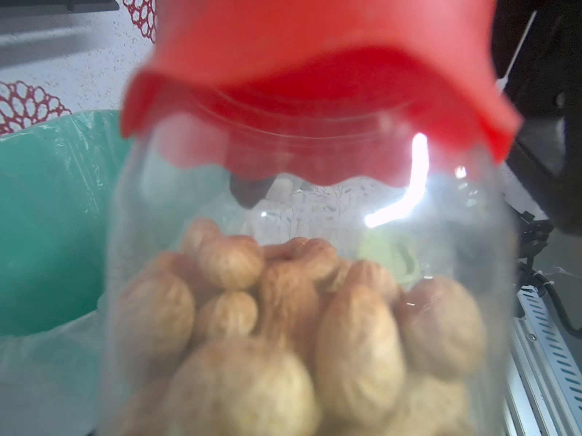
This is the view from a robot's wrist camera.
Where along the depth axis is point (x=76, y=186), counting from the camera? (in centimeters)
25.1 cm.
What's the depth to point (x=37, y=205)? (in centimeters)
22.5 cm.
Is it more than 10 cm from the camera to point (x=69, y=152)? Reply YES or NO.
YES.
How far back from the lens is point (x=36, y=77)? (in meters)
0.377 m.
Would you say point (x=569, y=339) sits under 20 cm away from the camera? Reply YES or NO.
NO.
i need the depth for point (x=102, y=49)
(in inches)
18.4 in.
